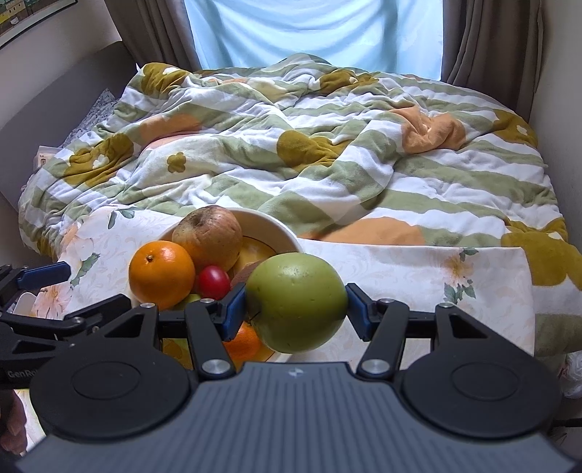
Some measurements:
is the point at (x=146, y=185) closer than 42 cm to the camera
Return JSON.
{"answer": false}
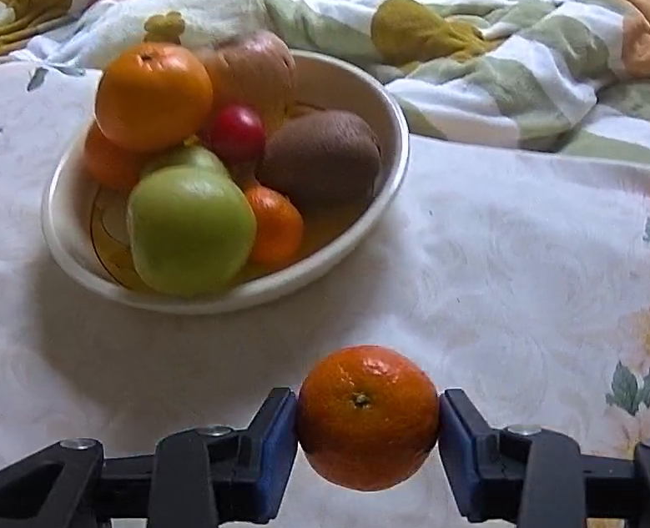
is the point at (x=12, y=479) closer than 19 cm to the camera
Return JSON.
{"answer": true}
